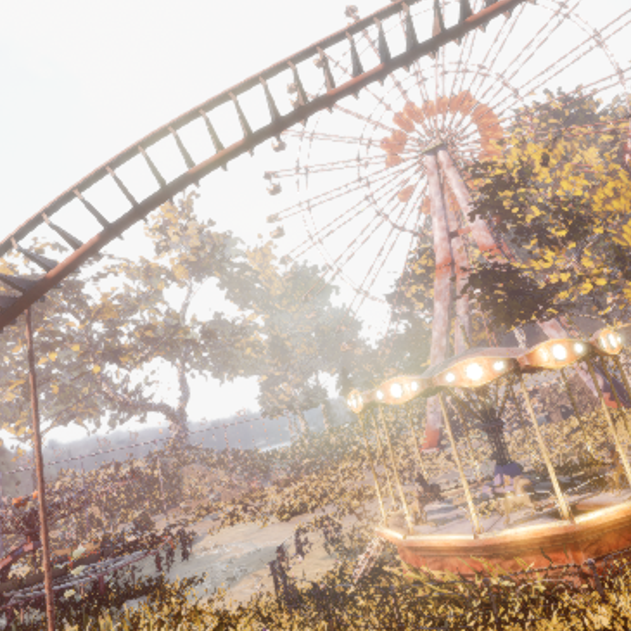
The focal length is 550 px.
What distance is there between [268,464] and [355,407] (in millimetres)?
49093

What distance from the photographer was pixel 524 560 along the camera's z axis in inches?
520

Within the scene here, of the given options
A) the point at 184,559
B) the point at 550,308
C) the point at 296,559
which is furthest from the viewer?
the point at 550,308

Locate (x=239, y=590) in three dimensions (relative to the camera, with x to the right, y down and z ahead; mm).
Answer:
(-2532, 8741, 19013)

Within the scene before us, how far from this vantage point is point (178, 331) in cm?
5587

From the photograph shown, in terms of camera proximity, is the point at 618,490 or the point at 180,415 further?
the point at 180,415

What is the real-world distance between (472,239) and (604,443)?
27.0 meters

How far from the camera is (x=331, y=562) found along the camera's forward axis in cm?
2013

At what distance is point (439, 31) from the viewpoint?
15140mm

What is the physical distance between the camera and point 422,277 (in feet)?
212

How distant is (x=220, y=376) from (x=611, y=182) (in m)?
58.4

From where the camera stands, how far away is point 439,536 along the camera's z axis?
1386 centimetres

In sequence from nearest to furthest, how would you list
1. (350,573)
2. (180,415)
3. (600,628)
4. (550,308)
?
1. (600,628)
2. (350,573)
3. (550,308)
4. (180,415)

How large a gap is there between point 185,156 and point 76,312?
47859mm

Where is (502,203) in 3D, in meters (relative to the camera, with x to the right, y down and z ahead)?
(12.52, -7.83, 37.27)

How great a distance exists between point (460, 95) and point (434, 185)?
9733mm

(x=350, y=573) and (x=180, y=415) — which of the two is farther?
(x=180, y=415)

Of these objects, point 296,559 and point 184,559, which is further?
point 184,559

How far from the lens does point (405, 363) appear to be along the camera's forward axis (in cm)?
7894

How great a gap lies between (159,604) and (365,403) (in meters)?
9.73

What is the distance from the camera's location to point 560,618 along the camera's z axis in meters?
11.5

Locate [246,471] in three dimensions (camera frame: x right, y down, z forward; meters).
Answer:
(-7.38, 15.73, 59.67)

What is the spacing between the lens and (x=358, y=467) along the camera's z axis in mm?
44670
